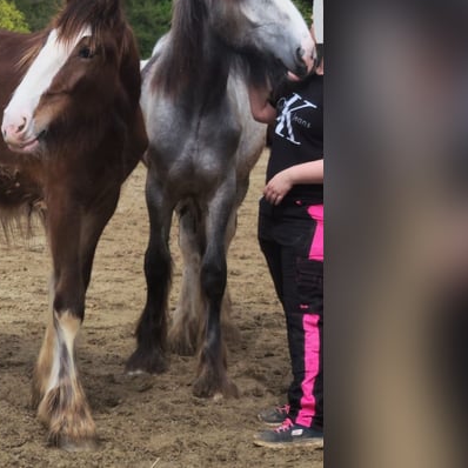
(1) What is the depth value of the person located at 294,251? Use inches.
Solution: 195 inches
